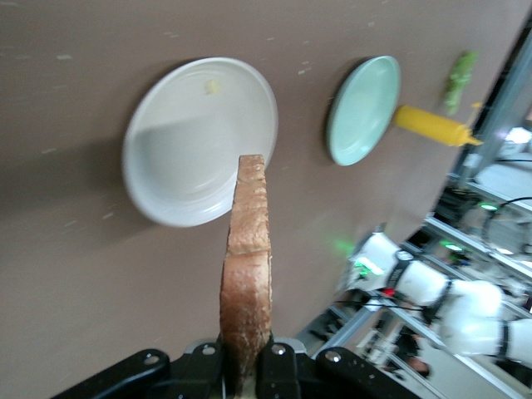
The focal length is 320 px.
1. With the camera at the origin and axes x right, y down, z forward, what are the coordinates of the bread in centimeters?
-0.8, 2.7, 12.0
